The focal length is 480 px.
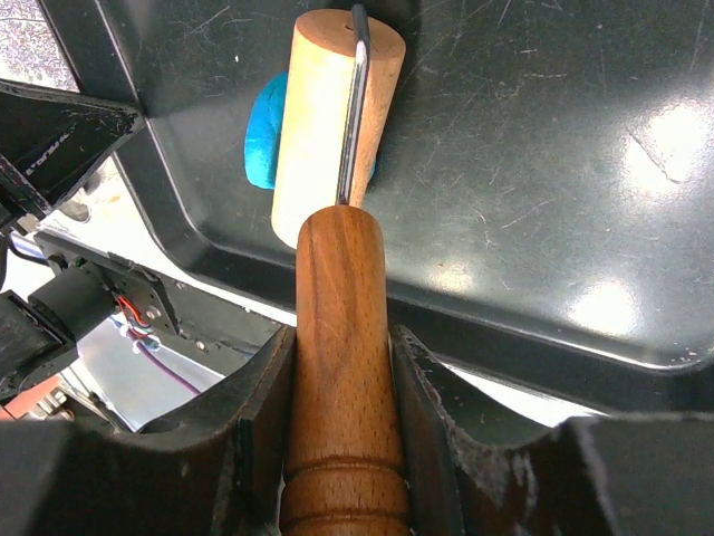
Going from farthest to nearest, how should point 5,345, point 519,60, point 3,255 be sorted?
point 3,255
point 5,345
point 519,60

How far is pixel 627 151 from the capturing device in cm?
16.9

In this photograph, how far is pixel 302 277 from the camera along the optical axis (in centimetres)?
14.1

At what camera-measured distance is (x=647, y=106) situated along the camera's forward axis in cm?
15.8

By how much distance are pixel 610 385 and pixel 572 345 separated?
2.4 cm

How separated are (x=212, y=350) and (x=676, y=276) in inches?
15.07

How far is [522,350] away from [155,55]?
0.249 meters

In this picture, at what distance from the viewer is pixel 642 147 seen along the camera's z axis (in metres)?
0.166

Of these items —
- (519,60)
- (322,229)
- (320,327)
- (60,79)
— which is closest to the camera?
(320,327)

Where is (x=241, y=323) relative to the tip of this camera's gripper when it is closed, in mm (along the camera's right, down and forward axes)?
(-92, 26, 250)

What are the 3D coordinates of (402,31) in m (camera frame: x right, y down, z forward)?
(0.017, -0.090, 0.184)

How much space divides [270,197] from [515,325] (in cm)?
15.4

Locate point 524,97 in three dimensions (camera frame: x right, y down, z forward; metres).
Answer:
(0.061, -0.062, 0.176)

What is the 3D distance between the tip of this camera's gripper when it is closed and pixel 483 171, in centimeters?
9.8

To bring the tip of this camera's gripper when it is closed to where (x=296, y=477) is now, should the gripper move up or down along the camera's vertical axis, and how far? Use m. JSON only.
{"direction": "down", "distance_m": 0.025}

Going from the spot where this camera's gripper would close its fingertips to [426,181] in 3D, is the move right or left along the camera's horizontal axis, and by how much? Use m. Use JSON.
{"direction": "right", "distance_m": 0.035}

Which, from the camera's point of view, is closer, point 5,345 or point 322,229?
point 322,229

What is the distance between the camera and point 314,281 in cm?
13.5

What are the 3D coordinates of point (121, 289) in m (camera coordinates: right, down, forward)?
(-0.236, 0.022, 0.476)

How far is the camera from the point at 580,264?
8.07 inches

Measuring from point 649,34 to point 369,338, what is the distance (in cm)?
12.5

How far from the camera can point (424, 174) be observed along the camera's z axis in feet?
0.716

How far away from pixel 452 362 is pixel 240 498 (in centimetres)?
18.9

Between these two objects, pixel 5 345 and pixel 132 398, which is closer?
pixel 5 345

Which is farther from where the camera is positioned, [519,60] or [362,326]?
[519,60]

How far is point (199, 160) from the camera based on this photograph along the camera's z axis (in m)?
0.298

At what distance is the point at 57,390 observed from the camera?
3.565ft
